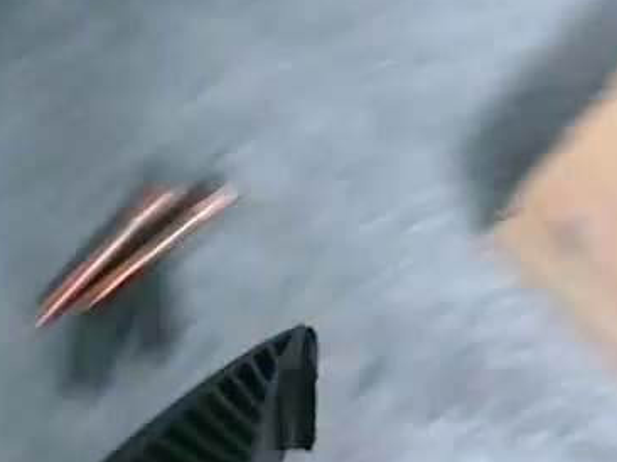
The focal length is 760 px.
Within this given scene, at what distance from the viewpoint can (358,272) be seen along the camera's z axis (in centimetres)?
32.3

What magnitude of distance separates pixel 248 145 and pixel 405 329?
104mm

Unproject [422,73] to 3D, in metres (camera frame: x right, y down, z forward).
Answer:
(0.052, -0.072, 0.341)

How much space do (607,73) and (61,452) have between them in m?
0.285

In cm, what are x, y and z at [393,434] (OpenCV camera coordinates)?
(3.5, 8.2, 30.9)

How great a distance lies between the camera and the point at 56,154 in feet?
1.088

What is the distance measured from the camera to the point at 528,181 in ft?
1.089

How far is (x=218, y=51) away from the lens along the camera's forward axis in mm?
342

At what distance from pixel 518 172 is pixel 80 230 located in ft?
0.622

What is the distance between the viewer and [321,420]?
0.310 m

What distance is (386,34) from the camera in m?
0.345

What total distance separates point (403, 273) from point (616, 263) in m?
0.094

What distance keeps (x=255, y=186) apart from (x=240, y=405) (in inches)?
8.94

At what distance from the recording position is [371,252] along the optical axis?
12.77 inches

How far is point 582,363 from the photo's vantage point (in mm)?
316

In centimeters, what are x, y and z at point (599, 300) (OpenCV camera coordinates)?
(12.5, 3.0, 31.9)

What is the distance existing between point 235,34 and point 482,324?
0.553 ft

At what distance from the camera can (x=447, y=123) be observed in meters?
0.337
